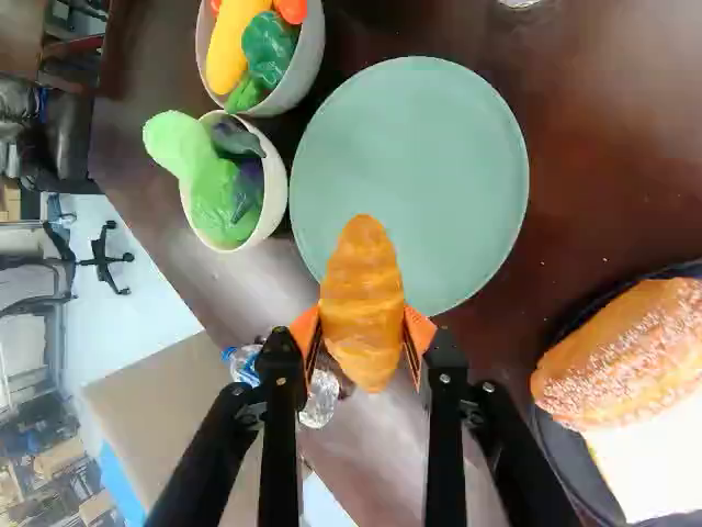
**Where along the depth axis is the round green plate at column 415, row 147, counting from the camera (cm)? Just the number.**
25.8

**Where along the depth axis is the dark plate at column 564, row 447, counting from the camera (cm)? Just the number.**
23.4

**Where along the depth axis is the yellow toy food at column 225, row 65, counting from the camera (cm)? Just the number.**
27.5

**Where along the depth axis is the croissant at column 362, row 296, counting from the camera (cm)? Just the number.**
16.1

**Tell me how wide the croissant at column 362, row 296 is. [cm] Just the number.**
5.5

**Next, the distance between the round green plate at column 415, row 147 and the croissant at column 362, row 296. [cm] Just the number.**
17.7

